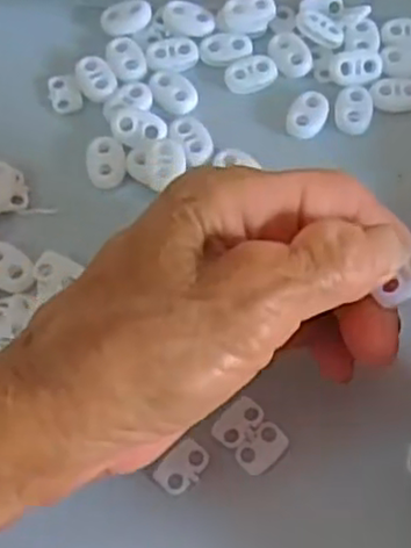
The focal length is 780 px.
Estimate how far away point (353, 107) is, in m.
0.311
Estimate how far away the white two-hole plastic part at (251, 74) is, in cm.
32.1
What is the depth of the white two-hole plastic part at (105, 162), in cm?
30.1
